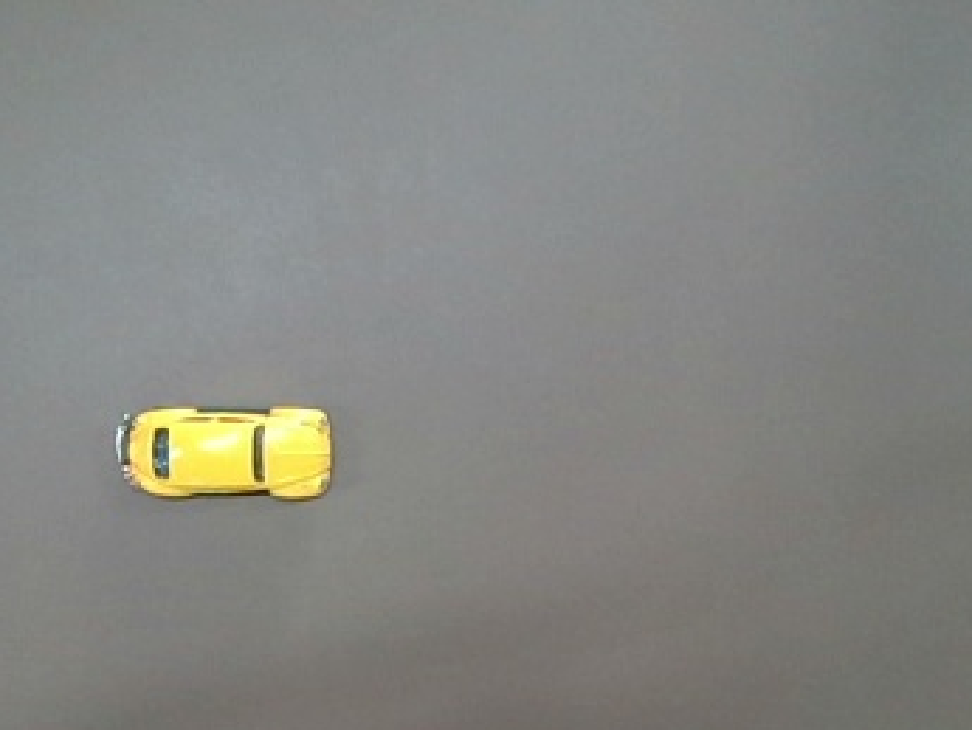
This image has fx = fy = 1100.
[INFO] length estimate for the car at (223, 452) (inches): 5
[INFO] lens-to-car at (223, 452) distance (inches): 22
